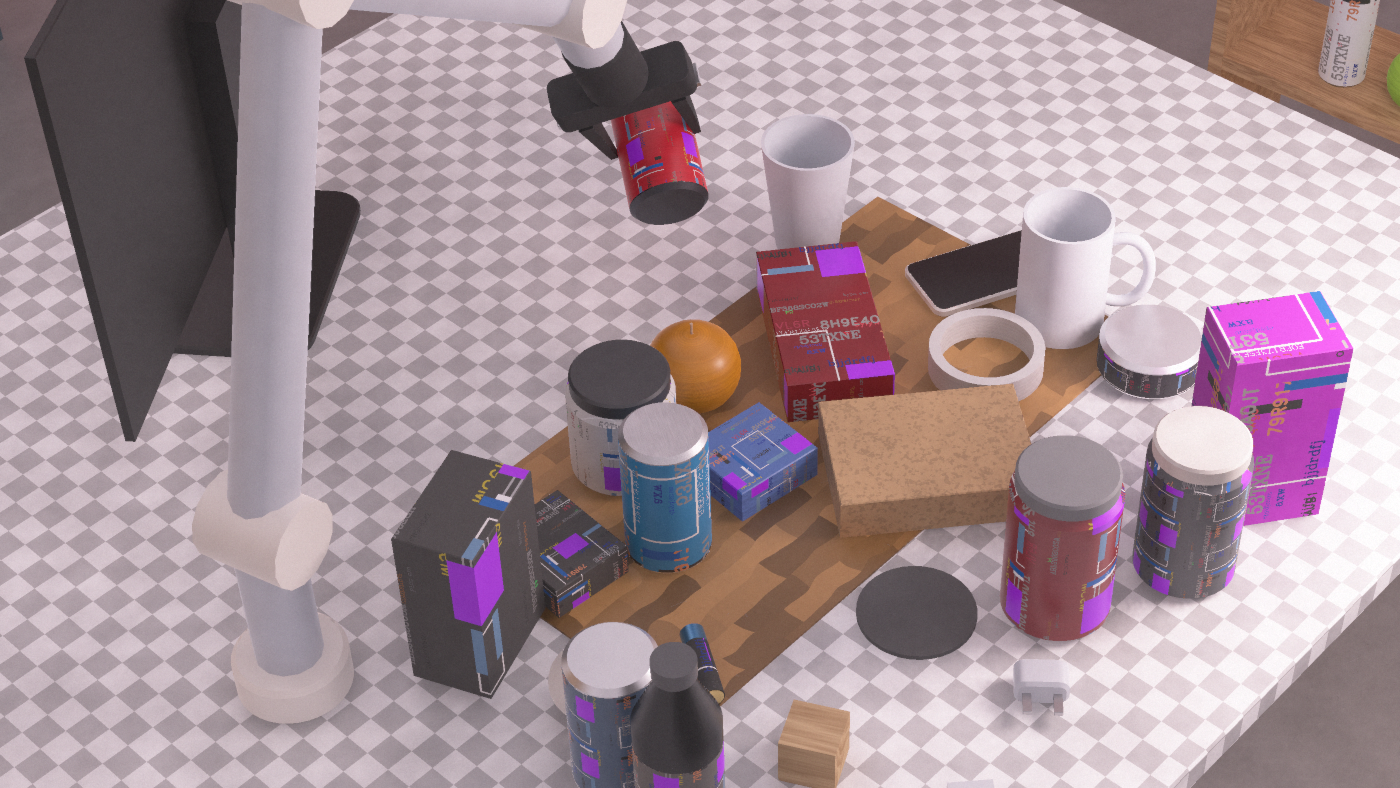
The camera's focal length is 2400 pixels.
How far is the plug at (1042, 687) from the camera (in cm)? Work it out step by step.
True size: about 3.9 cm
Opposite edges: (1013, 687), (1069, 687)
Apparent size = 1069 - 1013 = 56 px
Depth = focal length * true size / apparent size = 2400 * 3.9 / 56 = 167.1 cm
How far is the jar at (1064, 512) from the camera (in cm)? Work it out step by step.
True size: about 15.2 cm
Opposite edges: (1050, 639), (1073, 436)
Apparent size = sqrt((1073 - 1050)^2 + (639 - 436)^2) = 204 px
Depth = focal length * true size / apparent size = 2400 * 15.2 / 204 = 178.8 cm
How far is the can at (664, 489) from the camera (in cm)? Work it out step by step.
True size: about 13.2 cm
Opposite edges: (662, 402), (667, 572)
Apparent size = sqrt((667 - 662)^2 + (572 - 402)^2) = 170 px
Depth = focal length * true size / apparent size = 2400 * 13.2 / 170 = 186.4 cm
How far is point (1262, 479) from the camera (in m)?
1.796
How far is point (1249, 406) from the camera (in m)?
1.740
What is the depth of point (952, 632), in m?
1.753
